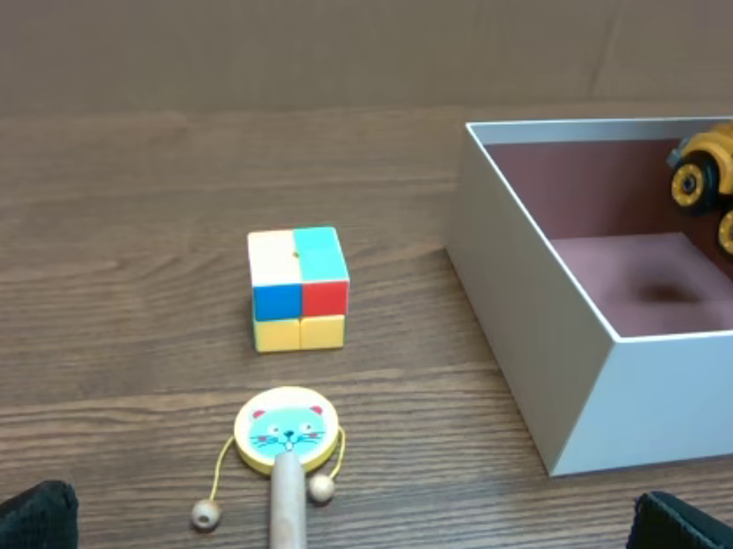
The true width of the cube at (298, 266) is 0.05 meters.
